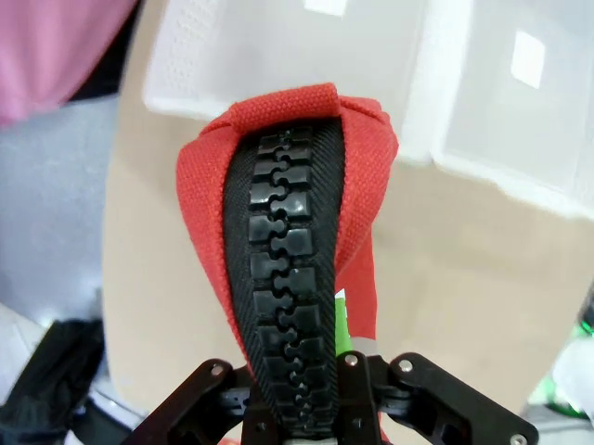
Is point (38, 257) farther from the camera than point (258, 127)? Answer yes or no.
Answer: Yes.
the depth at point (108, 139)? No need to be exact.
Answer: 123 centimetres.
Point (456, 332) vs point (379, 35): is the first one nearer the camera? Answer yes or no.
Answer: No.
